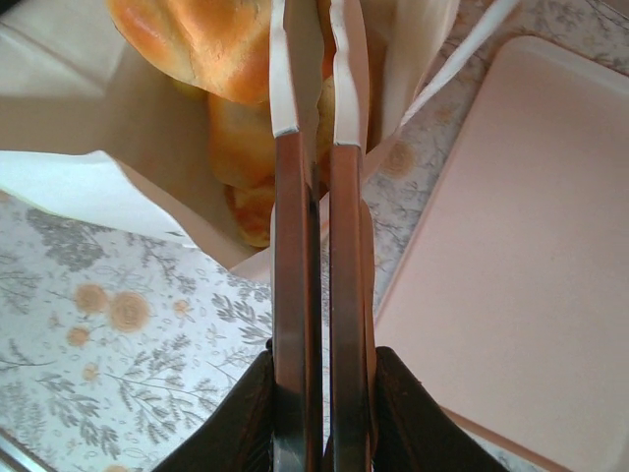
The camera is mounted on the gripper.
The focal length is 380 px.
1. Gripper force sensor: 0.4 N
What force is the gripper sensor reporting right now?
0.4 N
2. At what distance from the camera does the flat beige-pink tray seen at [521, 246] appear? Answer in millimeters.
About 373 millimeters from the camera.
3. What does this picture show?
A gripper reaches over a floral-patterned surface towards an open white bag of golden-brown bread rolls, with a flat pale pink board or tray to the right.
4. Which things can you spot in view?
Bread rolls, a white bag, a pale pink board or tray, a floral-patterned surface and the gripper
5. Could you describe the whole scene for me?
Seen from above, an open white bag holding golden-brown bread rolls sits at the top of a pale surface printed with grey foliage and orange flowers. A flat, pale pink board or tray with rounded corners lies on the right. The two long fingers of a gripper run up the middle of the view, reaching over the bag.
